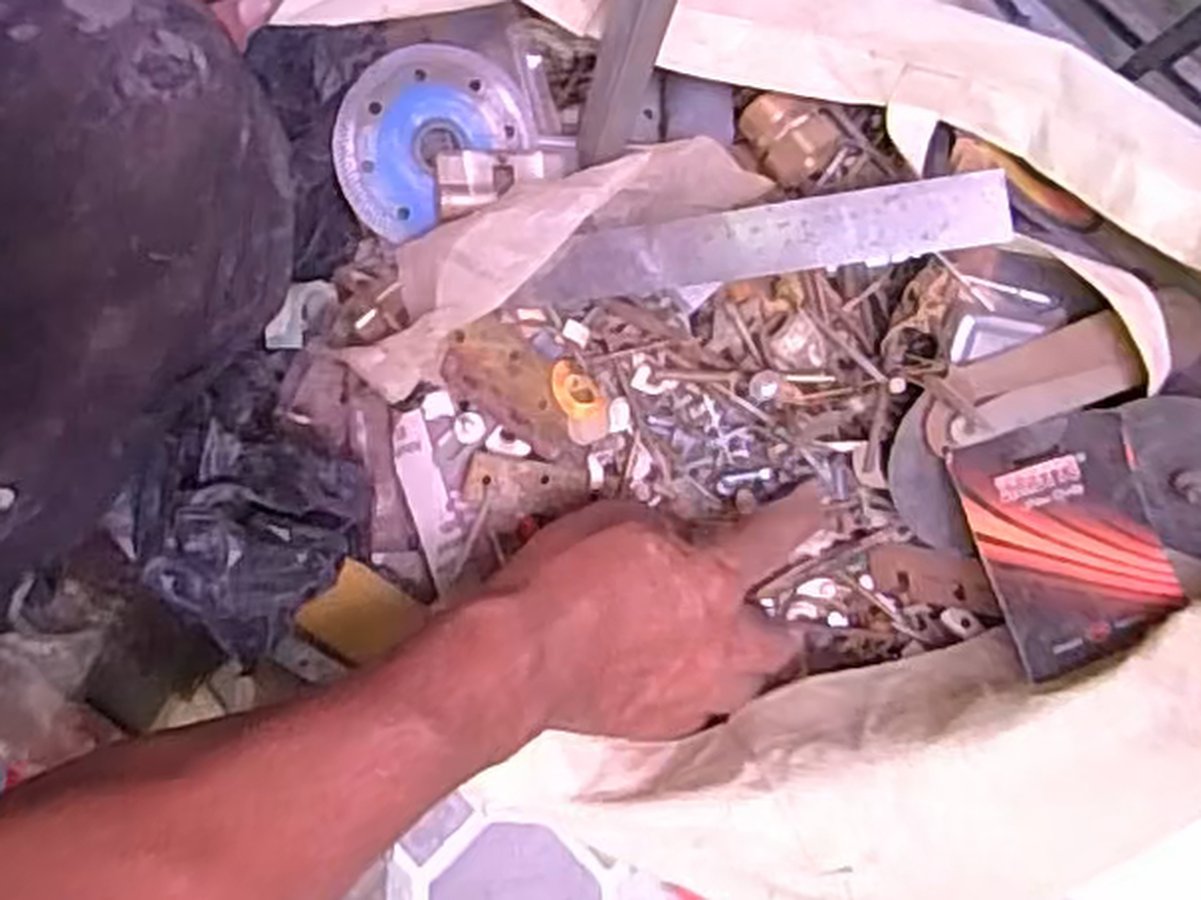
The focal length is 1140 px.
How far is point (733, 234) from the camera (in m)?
0.478
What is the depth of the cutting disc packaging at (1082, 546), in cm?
48.9
